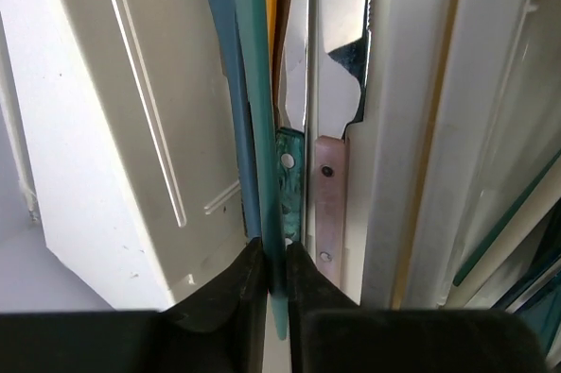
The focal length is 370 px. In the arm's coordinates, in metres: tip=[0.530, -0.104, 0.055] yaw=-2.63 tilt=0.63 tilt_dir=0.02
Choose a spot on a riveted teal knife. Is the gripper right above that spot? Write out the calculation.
Riveted teal knife: at (289, 180)
Spot straight below the gripper: (303, 217)
Offset right in the picture ~ -0.005 m
Offset up in the picture ~ 0.018 m
Picture right, in the arm's axes = (cos(yaw), sin(yaw)) = (cos(-2.63), sin(-2.63)) = (-0.872, -0.490)
Picture up, in the arm's axes = (-sin(yaw), cos(yaw)) = (0.490, -0.872)
Move = offset right * picture right + offset up * picture up = -0.005 * (-0.872, -0.490) + 0.018 * (0.490, -0.872) = (0.013, -0.013) m
Target = tip + move = (0.530, -0.104) + (0.013, -0.013) = (0.543, -0.117) m
Length of the move = sqrt(0.013**2 + (-0.013)**2) = 0.018 m
Lined up (within 0.02 m)? 0.018 < 0.02, so yes
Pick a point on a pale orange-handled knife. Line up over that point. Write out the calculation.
Pale orange-handled knife: at (329, 191)
Spot straight below the gripper: (303, 217)
Offset right in the picture ~ 0.012 m
Offset up in the picture ~ 0.017 m
Picture right, in the arm's axes = (cos(yaw), sin(yaw)) = (cos(-2.63), sin(-2.63)) = (-0.872, -0.490)
Picture up, in the arm's axes = (-sin(yaw), cos(yaw)) = (0.490, -0.872)
Move = offset right * picture right + offset up * picture up = 0.012 * (-0.872, -0.490) + 0.017 * (0.490, -0.872) = (-0.002, -0.021) m
Target = tip + move = (0.530, -0.104) + (-0.002, -0.021) = (0.528, -0.125) m
Length of the move = sqrt((-0.002)**2 + (-0.021)**2) = 0.021 m
Lined up already (within 0.02 m)? 0.021 >= 0.02, so no
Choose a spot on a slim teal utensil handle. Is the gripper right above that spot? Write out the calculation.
Slim teal utensil handle: at (258, 110)
Spot straight below the gripper: (303, 217)
Offset right in the picture ~ -0.005 m
Offset up in the picture ~ 0.054 m
Picture right, in the arm's axes = (cos(yaw), sin(yaw)) = (cos(-2.63), sin(-2.63)) = (-0.872, -0.490)
Picture up, in the arm's axes = (-sin(yaw), cos(yaw)) = (0.490, -0.872)
Move = offset right * picture right + offset up * picture up = -0.005 * (-0.872, -0.490) + 0.054 * (0.490, -0.872) = (0.031, -0.045) m
Target = tip + move = (0.530, -0.104) + (0.031, -0.045) = (0.561, -0.149) m
Length of the move = sqrt(0.031**2 + (-0.045)**2) = 0.055 m
Lined up (within 0.02 m)? 0.055 >= 0.02, so no
